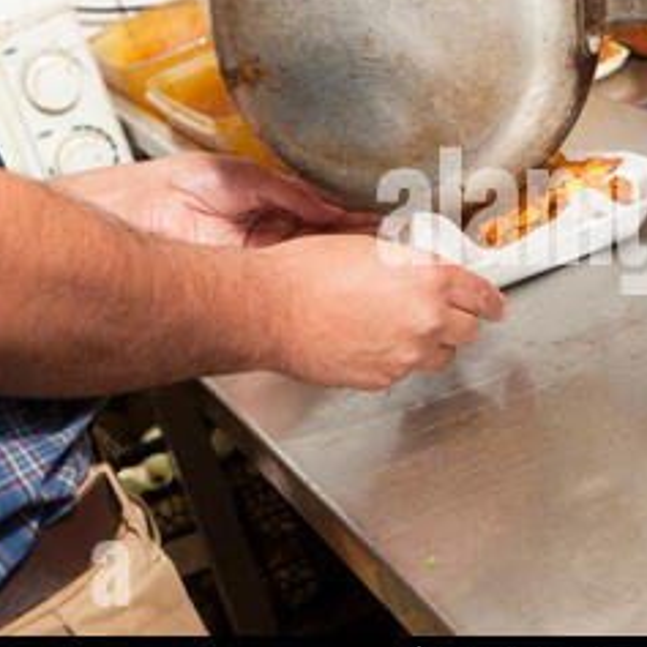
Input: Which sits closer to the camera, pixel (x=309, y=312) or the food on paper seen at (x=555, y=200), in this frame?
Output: pixel (x=309, y=312)
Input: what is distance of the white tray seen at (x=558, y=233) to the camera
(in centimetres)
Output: 116.6
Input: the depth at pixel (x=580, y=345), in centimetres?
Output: 109.8
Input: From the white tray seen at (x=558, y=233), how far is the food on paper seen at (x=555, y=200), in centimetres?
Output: 2.9
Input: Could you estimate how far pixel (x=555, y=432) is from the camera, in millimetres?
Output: 1021
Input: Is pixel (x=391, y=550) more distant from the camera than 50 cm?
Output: yes
